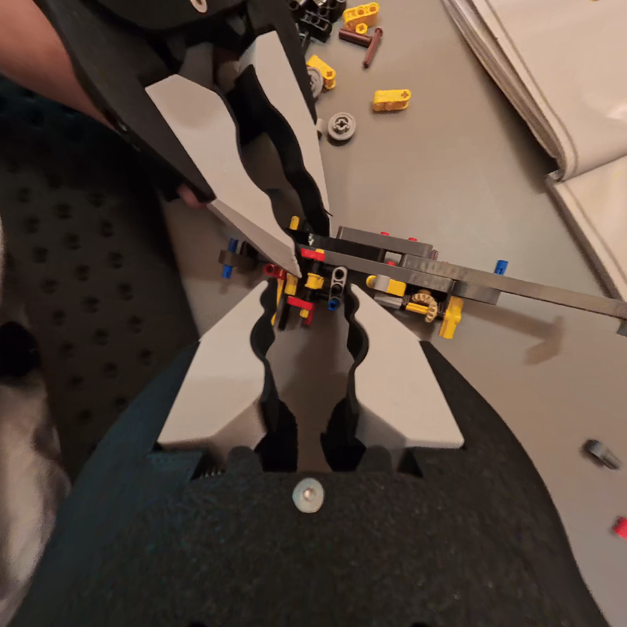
Input: What depth does the camera see the assembly at (424,275) at?
Output: Around 147 millimetres.
Input: depth of the dark perforated seat at (85,271)
Output: Around 166 millimetres.
Input: Where along the depth axis is the surface at (44,561), counting from the camera?
Output: Around 46 millimetres.
Input: the light grey connector at (339,276) or the surface at (325,316) nearer to camera
Output: The light grey connector at (339,276).
Input: Distance from the dark perforated seat at (85,271) to the light grey connector at (339,276)?
Output: Around 160 millimetres.
Input: Please identify which of the surface at (349,388) and the surface at (316,255) is nearest the camera.
Output: The surface at (349,388).
Input: So is the open booklet at (559,85) further from the camera than 70 millimetres, would you say? Yes or no?
Output: Yes.
